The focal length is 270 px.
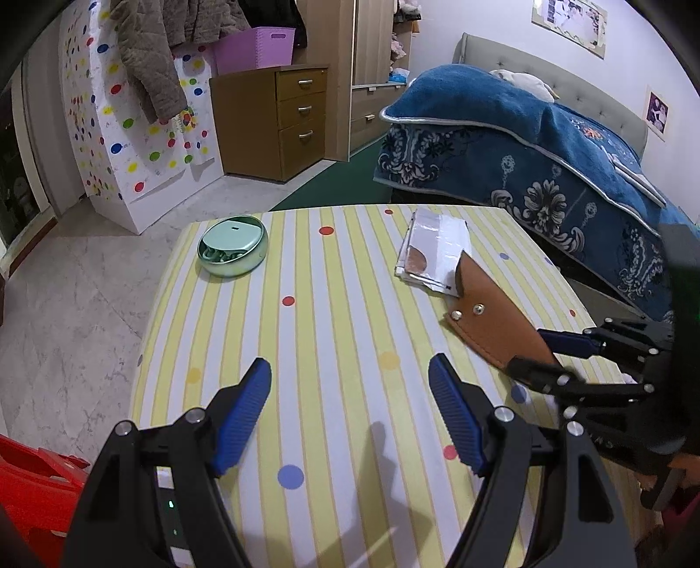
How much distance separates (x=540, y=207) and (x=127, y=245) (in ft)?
4.894

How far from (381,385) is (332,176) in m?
1.312

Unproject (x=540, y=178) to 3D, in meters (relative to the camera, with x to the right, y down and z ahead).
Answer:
(0.334, -0.205, 0.352)

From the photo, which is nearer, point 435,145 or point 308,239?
point 308,239

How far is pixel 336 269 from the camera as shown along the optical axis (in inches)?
9.25

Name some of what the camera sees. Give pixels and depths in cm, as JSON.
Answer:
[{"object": "sheath", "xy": [490, 323], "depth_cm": 18.0}, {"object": "blue blanket", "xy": [547, 166], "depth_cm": 32.9}, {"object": "round mint-green tin", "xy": [233, 251], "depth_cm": 21.6}]

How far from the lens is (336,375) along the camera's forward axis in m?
0.170

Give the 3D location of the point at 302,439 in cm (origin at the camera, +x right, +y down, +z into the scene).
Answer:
(-2.7, 8.5, 14.0)

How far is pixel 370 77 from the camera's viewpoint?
3.997 ft

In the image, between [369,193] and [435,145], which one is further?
[369,193]

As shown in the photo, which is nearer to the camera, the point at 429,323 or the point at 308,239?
the point at 429,323

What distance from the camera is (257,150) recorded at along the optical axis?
113.4cm

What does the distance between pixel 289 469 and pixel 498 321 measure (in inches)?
6.74

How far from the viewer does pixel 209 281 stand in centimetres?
22.1

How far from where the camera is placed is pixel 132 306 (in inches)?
28.15

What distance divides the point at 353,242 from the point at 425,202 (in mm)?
317

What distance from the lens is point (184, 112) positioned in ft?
2.849

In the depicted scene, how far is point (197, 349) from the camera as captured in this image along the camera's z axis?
17.5 cm
